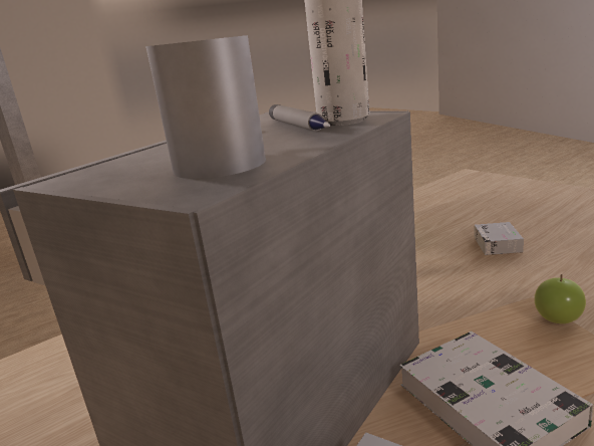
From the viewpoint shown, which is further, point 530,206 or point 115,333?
point 530,206

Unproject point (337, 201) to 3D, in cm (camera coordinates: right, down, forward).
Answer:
(3.8, -2.0, 47.6)

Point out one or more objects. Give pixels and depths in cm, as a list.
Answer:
- jar (337, 53): 52.7 cm
- marker (298, 118): 56.0 cm
- mug (208, 106): 39.1 cm

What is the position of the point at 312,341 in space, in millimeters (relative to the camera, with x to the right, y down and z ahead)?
(15, 108, 466)

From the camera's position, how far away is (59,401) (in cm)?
69.6

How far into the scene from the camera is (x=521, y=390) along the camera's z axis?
54.8cm

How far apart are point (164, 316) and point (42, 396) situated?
437 mm

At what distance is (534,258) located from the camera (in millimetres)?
899

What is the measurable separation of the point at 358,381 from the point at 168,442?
8.17 inches

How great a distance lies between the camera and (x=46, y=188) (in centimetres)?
44.1

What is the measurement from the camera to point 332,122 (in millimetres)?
556

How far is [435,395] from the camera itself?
0.56m

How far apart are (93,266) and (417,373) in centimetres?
38.3

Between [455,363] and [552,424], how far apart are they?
0.431ft

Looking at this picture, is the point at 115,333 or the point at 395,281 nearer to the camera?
the point at 115,333

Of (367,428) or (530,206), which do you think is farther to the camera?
(530,206)

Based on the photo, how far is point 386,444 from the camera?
0.49m

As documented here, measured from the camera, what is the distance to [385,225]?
0.57 meters
